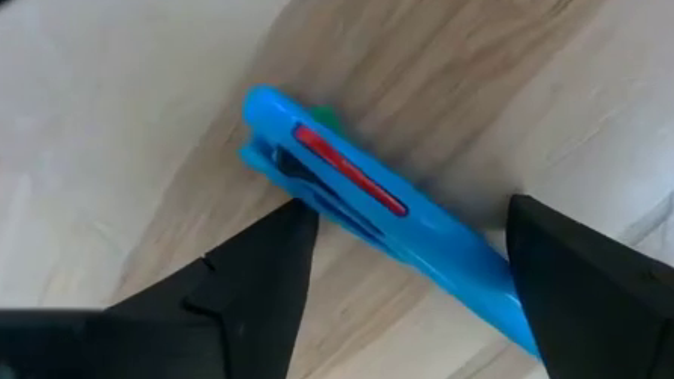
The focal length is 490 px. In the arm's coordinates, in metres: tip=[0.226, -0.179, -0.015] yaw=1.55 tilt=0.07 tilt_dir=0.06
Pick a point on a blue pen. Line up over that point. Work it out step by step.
Blue pen: at (377, 215)
Spot straight below the gripper: (410, 221)
Error right in the image ≈ -0.008 m
Error up in the image ≈ 0.009 m
Image right, in the arm's axes = (cos(yaw), sin(yaw)) = (cos(1.55), sin(1.55)) = (0.021, 1.000)
Image up, in the arm's axes = (-sin(yaw), cos(yaw)) = (-1.000, 0.021)
Move = error right * image right + error up * image up = -0.008 * (0.021, 1.000) + 0.009 * (-1.000, 0.021) = (-0.009, -0.008) m
Goal = tip + move = (0.226, -0.179) + (-0.009, -0.008) = (0.217, -0.187) m
Length of the move = sqrt((-0.009)^2 + (-0.008)^2) = 0.012 m
Lined up before moving (within 0.02 m)? 0.012 < 0.02, so yes
